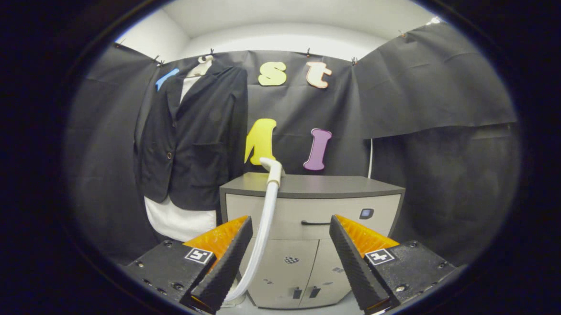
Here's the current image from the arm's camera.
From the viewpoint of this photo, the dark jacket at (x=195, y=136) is 0.46 m away.
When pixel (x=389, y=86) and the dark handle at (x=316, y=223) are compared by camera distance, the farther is pixel (x=389, y=86).
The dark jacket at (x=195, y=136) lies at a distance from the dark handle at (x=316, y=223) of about 0.49 m.
